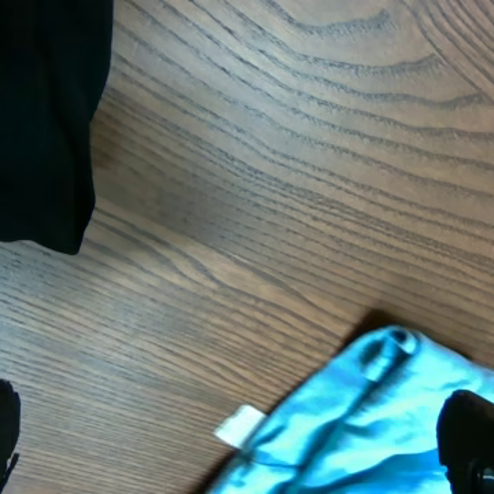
From the fingertips, the distance to the dark cloth at (15, 52) comes to 9.3 cm.
The lateral shift required before the jaws line up with the small white tag at (240, 424) is 0.5 cm to the right.
The gap between the jaw tips and the blue cloth at (345, 439) is about 17.9 cm.
